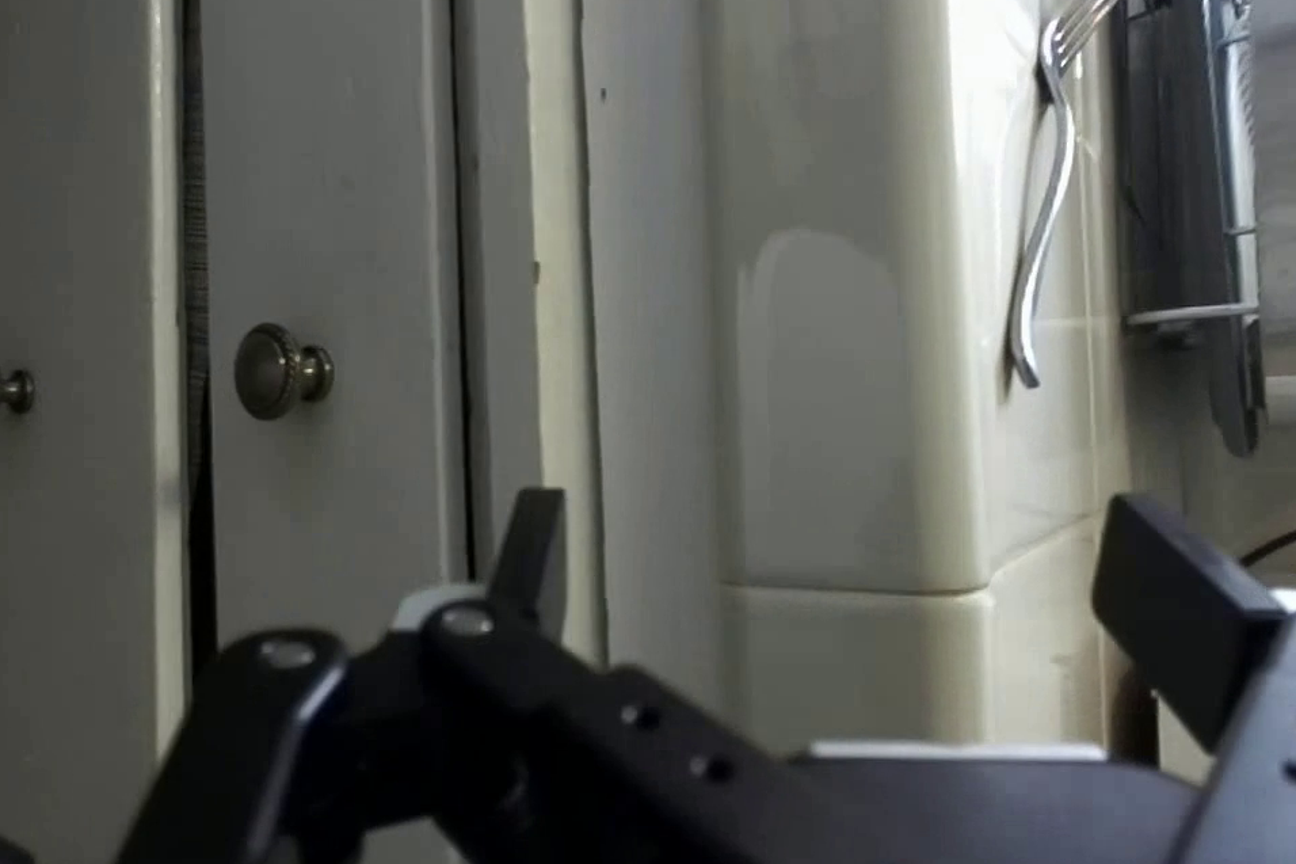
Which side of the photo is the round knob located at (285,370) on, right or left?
left
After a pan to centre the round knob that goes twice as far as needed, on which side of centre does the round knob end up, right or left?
right
